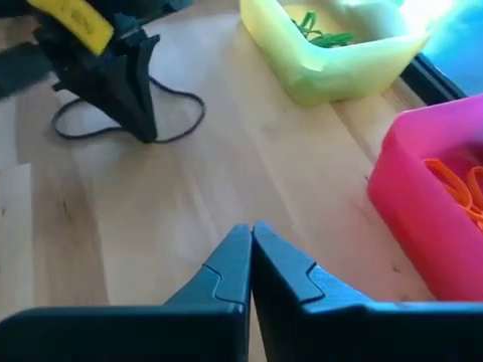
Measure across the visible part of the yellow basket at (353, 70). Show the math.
True span ≈ 14.0 cm
Opposite edges: (263, 52), (417, 52)
Apparent span = 417 - 263 = 154 px
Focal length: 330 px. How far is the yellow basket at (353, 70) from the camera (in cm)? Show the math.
Distance = focal length * true span / apparent span = 330 * 14.0 / 154 = 30.0 cm
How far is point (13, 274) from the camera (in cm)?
20.8
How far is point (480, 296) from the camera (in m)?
0.177
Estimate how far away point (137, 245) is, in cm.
22.3
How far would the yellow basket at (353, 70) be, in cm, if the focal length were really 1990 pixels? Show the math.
Distance = focal length * true span / apparent span = 1990 * 14.0 / 154 = 180.9 cm
